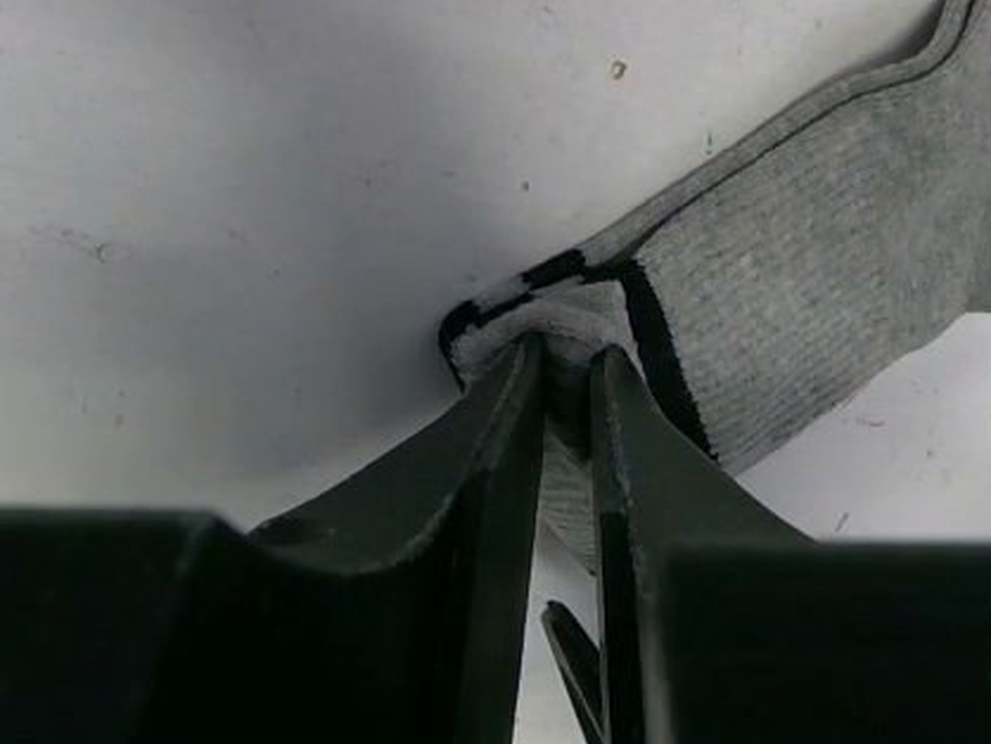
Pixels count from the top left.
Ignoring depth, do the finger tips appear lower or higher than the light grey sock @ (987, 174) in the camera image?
Lower.
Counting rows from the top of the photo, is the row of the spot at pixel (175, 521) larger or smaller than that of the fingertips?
Larger.
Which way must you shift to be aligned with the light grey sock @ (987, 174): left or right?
Right.
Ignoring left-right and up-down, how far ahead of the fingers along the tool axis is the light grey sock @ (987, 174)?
5.5 cm.
